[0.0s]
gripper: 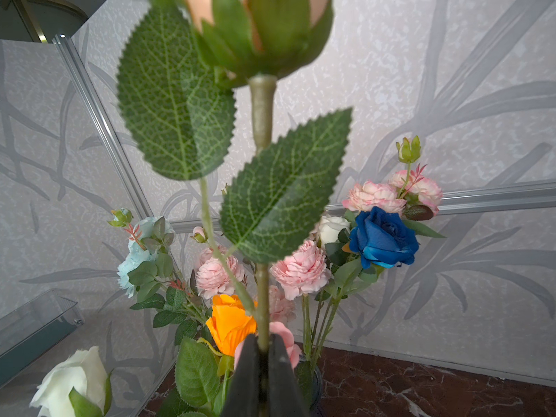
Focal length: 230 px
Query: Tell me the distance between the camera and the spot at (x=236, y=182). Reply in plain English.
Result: The scene depth at the spot at (x=236, y=182) is 2.8 inches.
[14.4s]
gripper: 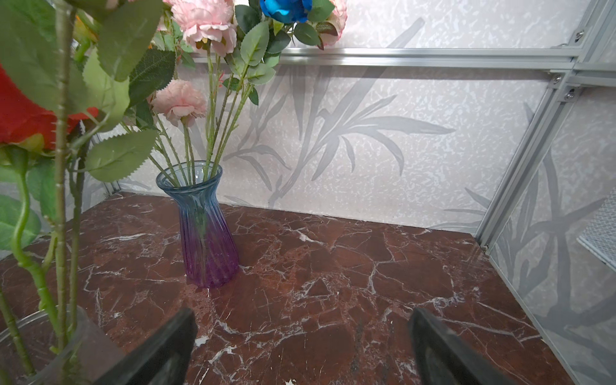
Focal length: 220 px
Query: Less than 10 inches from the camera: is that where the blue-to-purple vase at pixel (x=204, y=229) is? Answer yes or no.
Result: No
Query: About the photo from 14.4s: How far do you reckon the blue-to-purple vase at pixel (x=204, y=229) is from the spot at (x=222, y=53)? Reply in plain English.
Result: The spot at (x=222, y=53) lies at a distance from the blue-to-purple vase at pixel (x=204, y=229) of about 10.2 inches.
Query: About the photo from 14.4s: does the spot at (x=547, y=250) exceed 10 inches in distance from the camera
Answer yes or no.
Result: Yes
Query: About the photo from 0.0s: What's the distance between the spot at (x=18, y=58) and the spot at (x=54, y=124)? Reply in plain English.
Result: The Euclidean distance from the spot at (x=18, y=58) to the spot at (x=54, y=124) measures 5.9 inches.
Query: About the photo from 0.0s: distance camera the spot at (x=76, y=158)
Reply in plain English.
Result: The spot at (x=76, y=158) appears at a camera distance of 24.2 inches.
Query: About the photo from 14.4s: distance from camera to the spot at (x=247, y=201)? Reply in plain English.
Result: The distance between the lens and the spot at (x=247, y=201) is 28.2 inches.
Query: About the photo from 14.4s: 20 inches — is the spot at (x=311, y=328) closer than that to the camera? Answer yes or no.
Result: Yes
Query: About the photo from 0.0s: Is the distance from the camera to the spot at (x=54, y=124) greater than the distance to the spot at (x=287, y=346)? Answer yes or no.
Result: Yes
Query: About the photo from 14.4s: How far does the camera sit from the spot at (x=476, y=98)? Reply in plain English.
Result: From the lens, the spot at (x=476, y=98) is about 18.3 inches away.
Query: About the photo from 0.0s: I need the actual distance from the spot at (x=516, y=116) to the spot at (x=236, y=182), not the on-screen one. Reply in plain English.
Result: The distance separating the spot at (x=516, y=116) and the spot at (x=236, y=182) is roughly 19.4 inches.
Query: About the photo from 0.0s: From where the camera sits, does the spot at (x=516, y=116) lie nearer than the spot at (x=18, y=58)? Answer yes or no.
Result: Yes
